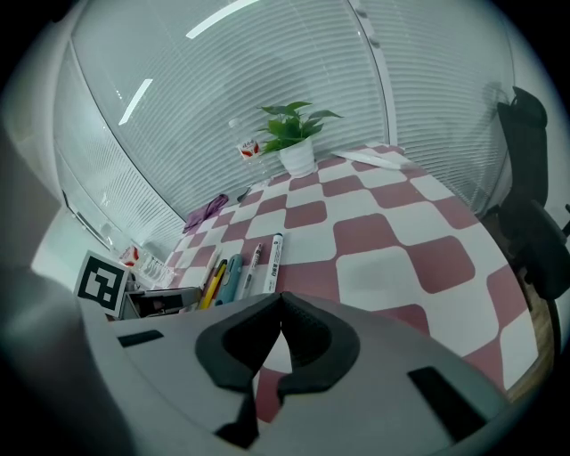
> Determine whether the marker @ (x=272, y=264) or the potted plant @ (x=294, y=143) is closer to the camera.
The marker.
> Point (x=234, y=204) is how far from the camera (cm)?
Approximately 45.1 cm.
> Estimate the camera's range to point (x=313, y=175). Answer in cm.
Approximately 35.8 cm.
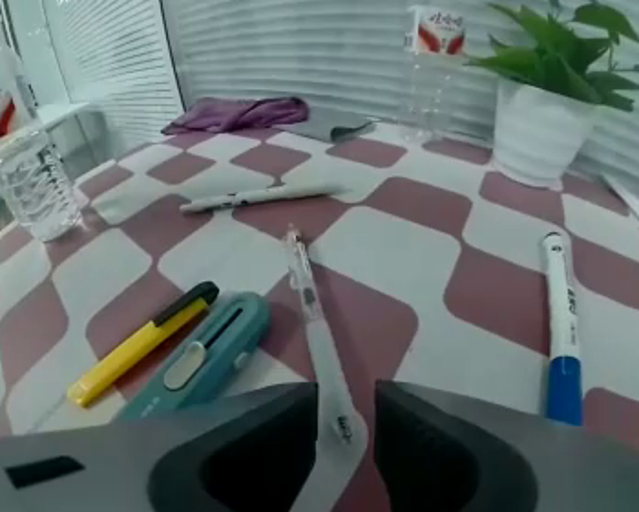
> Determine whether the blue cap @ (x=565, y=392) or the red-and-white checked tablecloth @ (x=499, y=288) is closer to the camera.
The blue cap.
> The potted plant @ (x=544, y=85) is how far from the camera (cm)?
Approximately 16.7 cm.
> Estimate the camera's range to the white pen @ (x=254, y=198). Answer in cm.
Approximately 23.2 cm.
